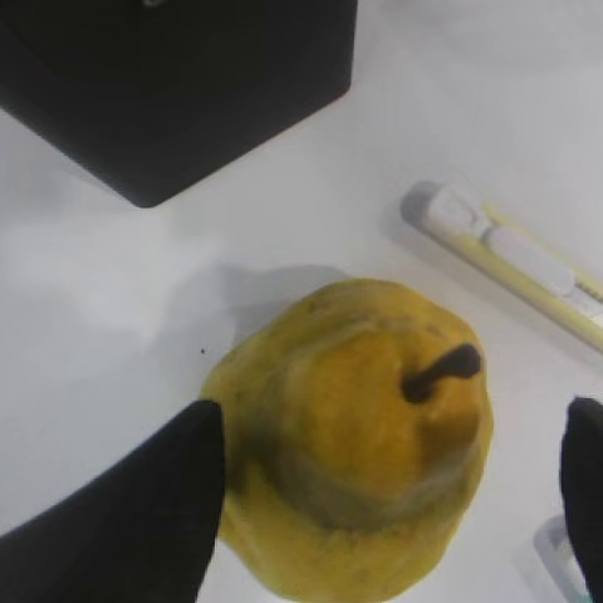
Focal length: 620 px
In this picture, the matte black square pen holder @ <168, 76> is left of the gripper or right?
Left.
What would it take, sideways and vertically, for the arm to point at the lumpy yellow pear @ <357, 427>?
Left: 0.6cm, up: 1.6cm.
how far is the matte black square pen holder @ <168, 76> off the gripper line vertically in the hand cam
Up: 6.7cm.
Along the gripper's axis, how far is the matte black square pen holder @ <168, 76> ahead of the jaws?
2.9cm.
